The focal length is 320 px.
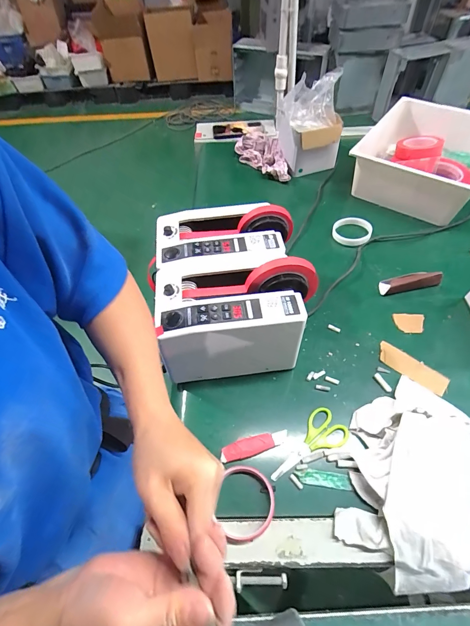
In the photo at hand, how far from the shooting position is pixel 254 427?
47.8cm

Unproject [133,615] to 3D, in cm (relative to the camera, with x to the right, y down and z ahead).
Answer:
(-6.1, 18.1, 19.0)

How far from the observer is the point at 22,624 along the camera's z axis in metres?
0.20

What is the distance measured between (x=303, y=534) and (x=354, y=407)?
0.623 feet

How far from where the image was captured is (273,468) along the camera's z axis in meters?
0.44

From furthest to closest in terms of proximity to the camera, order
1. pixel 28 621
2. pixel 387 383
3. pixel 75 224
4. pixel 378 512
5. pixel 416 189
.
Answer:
pixel 416 189
pixel 387 383
pixel 378 512
pixel 75 224
pixel 28 621

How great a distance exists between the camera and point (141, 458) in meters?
0.23

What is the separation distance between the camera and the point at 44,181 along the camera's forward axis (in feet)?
0.84

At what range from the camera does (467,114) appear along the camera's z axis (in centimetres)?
85.8

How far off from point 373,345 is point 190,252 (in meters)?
0.36

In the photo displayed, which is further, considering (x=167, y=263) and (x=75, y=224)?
(x=167, y=263)

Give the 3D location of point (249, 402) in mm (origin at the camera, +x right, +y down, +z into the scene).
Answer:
(22, 142, 503)

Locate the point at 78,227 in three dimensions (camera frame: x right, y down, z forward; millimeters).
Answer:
(-139, -76, 282)

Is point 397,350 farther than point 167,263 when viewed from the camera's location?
Yes

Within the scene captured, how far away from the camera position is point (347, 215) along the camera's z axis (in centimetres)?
74.2

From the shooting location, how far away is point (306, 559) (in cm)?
38.2

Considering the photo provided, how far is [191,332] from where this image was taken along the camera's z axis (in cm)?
42.0

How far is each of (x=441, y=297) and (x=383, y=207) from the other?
0.29 m

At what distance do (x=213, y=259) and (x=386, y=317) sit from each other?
34.6cm

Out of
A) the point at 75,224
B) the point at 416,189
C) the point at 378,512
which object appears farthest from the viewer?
the point at 416,189

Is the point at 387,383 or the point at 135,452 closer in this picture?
the point at 135,452

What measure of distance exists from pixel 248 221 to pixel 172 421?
1.269 feet

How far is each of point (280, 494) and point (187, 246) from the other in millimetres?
388
